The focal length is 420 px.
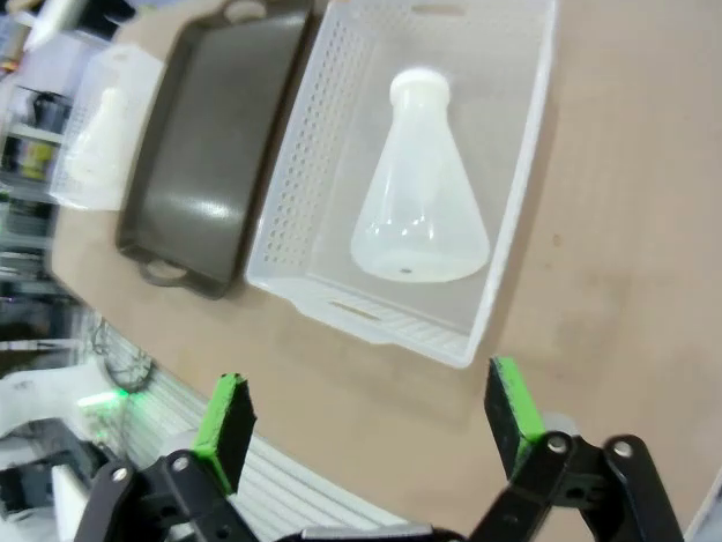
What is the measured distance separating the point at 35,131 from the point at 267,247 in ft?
7.87

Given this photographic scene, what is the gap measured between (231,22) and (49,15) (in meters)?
1.85

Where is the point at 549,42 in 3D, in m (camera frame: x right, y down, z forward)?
(0.138, -0.168, 0.255)

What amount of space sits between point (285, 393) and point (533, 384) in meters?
0.26

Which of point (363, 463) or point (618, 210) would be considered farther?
point (363, 463)

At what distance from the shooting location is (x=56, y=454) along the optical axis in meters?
2.23

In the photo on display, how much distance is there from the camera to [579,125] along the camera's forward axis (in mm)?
310

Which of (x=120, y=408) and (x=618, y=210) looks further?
(x=120, y=408)

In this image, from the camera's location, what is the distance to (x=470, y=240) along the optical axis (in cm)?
30.2

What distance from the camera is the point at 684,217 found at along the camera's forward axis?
0.873ft

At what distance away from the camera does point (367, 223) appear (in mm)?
310

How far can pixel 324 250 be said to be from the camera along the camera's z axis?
0.43m

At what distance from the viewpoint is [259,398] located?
461 millimetres

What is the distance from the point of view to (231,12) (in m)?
0.51

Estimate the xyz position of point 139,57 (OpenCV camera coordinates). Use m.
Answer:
(-0.358, -0.347, 0.552)

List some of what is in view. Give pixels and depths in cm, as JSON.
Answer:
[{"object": "conical flask", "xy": [421, 201], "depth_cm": 30.2}]

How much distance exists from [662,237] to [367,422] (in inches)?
12.50

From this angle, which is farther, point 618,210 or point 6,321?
point 6,321
